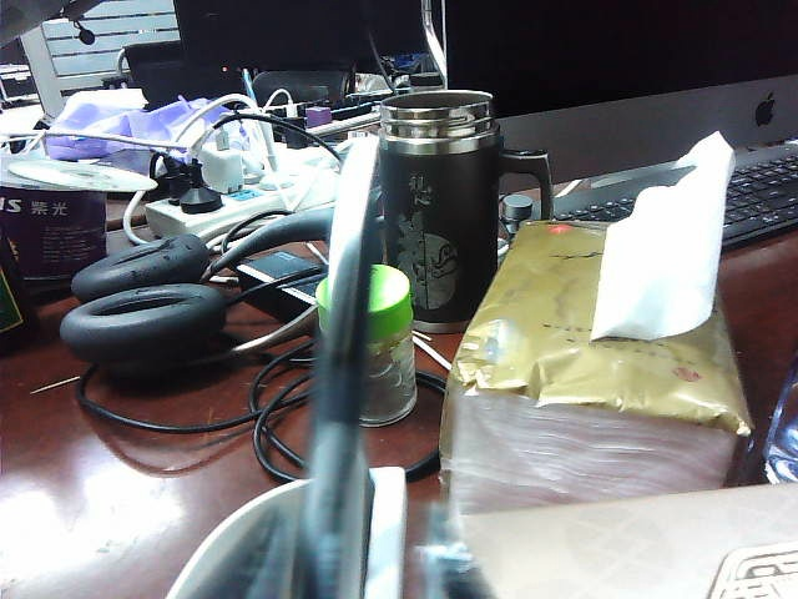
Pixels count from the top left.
The distance from the fingertips to the green cap is 20 cm.
